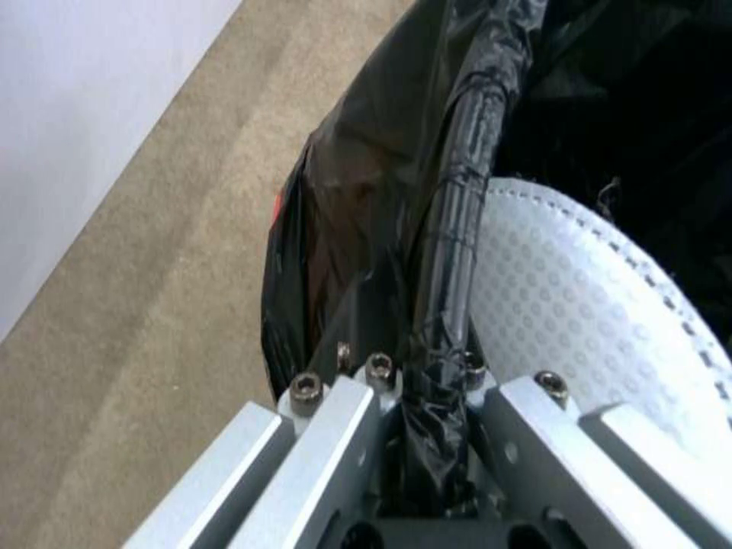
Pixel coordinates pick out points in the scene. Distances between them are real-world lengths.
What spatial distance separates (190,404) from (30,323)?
0.20 meters

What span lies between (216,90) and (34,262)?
35.6 cm

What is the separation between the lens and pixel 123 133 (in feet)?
1.65

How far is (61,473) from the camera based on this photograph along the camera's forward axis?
393 millimetres

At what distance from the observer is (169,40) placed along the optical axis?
54.7 cm

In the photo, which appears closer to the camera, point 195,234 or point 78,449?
point 78,449

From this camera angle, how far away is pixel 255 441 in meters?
0.07

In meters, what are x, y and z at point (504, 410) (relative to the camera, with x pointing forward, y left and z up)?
(0.080, -0.030, -0.022)

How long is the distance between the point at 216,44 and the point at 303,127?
0.21 m

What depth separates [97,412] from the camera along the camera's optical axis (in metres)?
0.42

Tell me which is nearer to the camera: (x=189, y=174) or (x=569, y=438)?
(x=569, y=438)

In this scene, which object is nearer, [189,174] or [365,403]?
[365,403]

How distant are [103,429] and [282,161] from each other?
1.287 ft

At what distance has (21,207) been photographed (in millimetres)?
375

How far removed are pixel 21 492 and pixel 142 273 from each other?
213 millimetres

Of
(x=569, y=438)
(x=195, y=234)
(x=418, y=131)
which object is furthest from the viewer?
(x=195, y=234)

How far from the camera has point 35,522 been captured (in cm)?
37.1

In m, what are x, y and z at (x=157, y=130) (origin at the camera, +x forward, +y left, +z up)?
(0.591, 0.330, 0.168)

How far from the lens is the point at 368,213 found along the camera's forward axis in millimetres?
108

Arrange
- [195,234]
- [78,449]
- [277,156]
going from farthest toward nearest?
[277,156], [195,234], [78,449]

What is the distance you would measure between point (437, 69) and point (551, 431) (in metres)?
0.07

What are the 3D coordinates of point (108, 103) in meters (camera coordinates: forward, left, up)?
(0.455, 0.314, 0.154)

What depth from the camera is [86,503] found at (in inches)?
15.38
